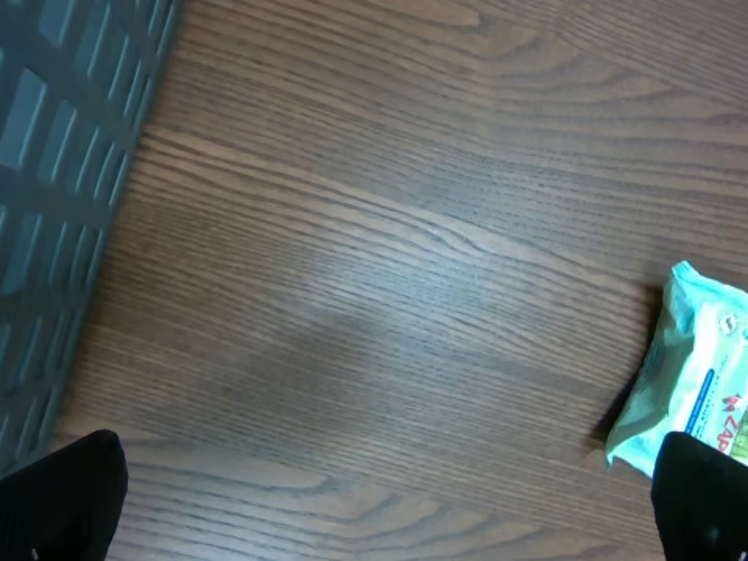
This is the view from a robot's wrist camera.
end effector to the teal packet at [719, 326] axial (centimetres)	17.1
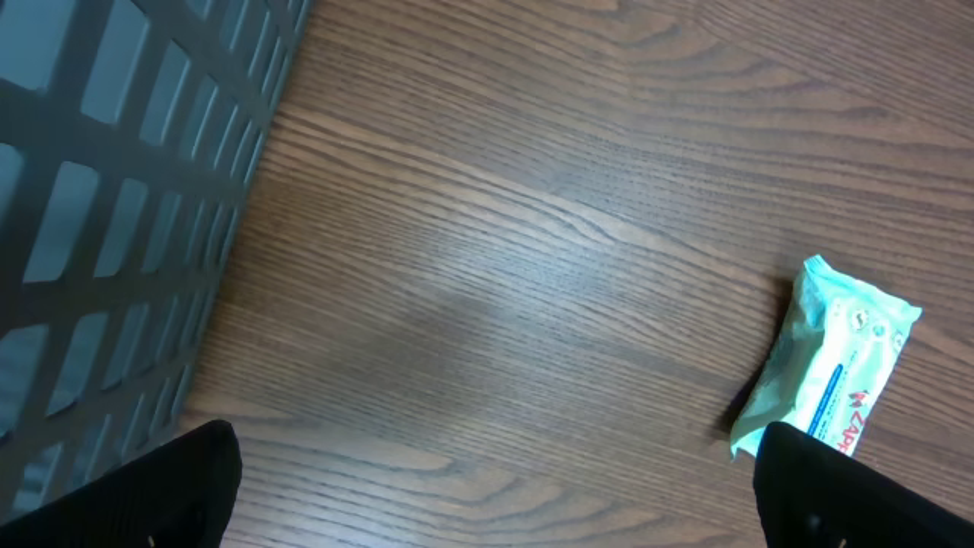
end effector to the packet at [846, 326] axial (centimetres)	16.3
